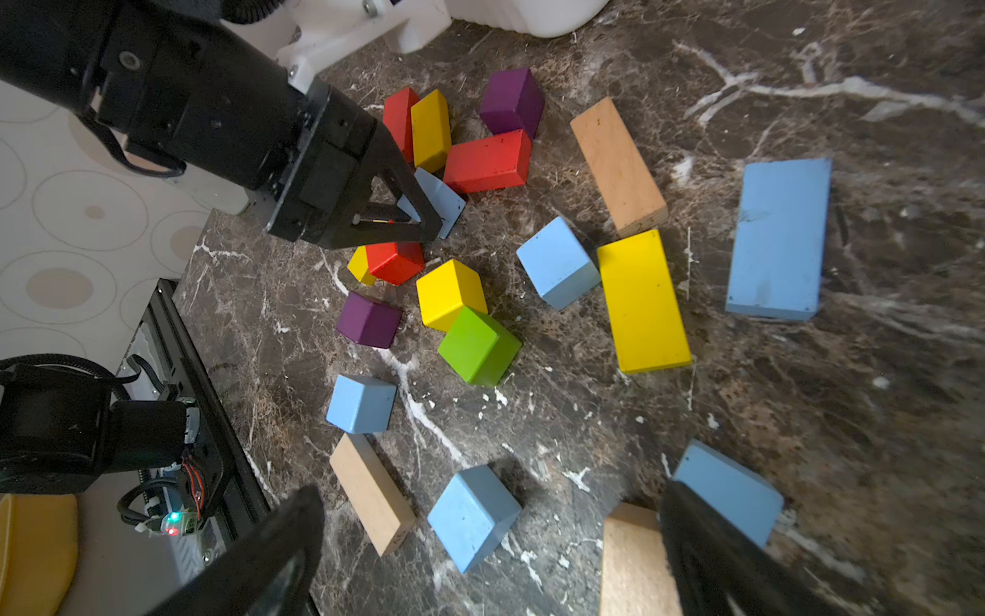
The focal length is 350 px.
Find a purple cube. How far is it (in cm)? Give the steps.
Pixel: (511, 110)
Edge pixels: (484, 94), (542, 110)
Size in pixels = √((542 - 484)² + (110 - 94)²) = 60 px
Physical size ≈ 4.0 cm
Depth = focal length · physical size / size in pixels = 350 · 4.0 / 60 = 23.3 cm
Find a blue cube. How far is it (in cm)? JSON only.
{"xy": [473, 514], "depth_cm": 16.6}
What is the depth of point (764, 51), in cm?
17.3
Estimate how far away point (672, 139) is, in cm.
18.7
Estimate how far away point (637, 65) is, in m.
0.207
